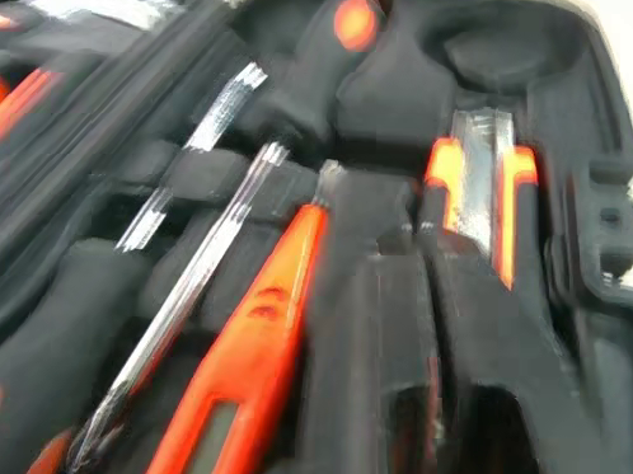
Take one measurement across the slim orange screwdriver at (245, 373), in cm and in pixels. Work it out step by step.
Physical span ~ 1.8 cm
Opposite edges: (206, 355), (289, 394)
Span in the image = sqrt((289 - 206)**2 + (394 - 355)**2) = 92 px
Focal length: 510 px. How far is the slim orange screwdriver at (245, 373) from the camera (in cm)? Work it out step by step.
Depth = focal length * physical span / span in the image = 510 * 1.8 / 92 = 10.0 cm
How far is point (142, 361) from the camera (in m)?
0.105
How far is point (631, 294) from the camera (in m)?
0.098
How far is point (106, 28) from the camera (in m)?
0.191
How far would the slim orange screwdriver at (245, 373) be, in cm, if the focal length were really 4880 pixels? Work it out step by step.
Depth = focal length * physical span / span in the image = 4880 * 1.8 / 92 = 95.5 cm
